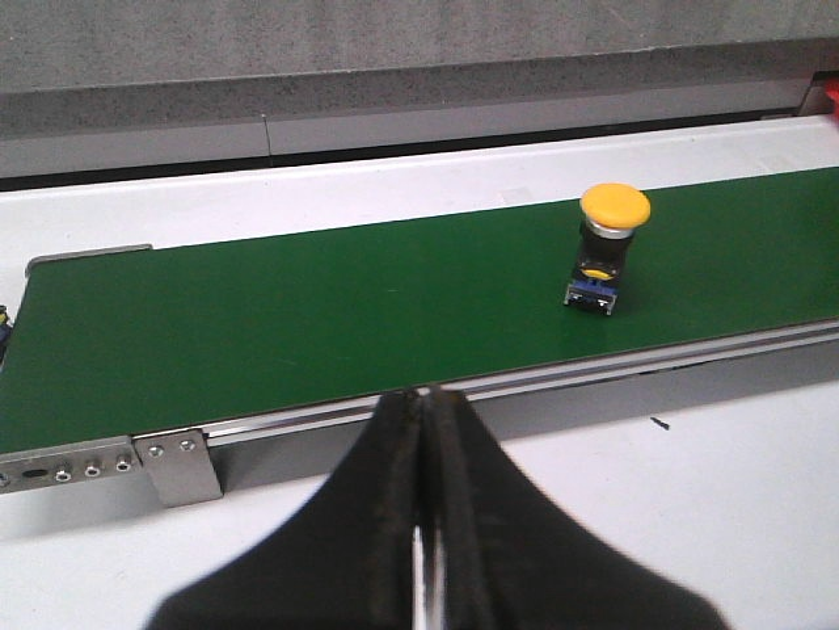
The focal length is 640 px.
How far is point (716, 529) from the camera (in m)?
0.380
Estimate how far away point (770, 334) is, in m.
0.398
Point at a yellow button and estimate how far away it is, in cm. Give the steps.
Location: (619, 206)
Edges: (581, 206), (649, 206)
Apparent size = 649 − 581 = 68 px
True size ≈ 3.8 cm
Distance from the camera = focal length × true size ÷ apparent size = 640 × 3.8 ÷ 68 = 35.8 cm
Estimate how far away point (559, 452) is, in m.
0.414
